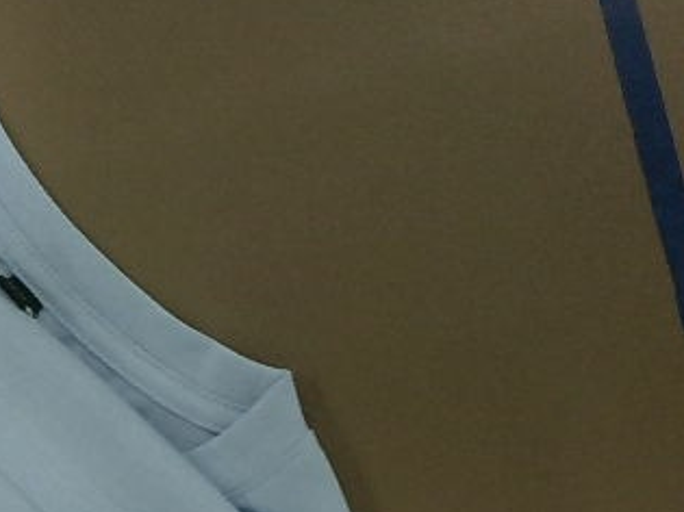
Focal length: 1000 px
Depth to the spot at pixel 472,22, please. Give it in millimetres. Around 296 millimetres.
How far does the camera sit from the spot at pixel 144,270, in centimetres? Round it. Around 31 centimetres.
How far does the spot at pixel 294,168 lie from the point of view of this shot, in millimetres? Around 304 millimetres.
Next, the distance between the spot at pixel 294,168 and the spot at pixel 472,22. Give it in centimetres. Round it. Around 7 centimetres.
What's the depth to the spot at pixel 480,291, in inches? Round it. Around 11 inches.
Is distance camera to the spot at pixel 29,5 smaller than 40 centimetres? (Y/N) Y.
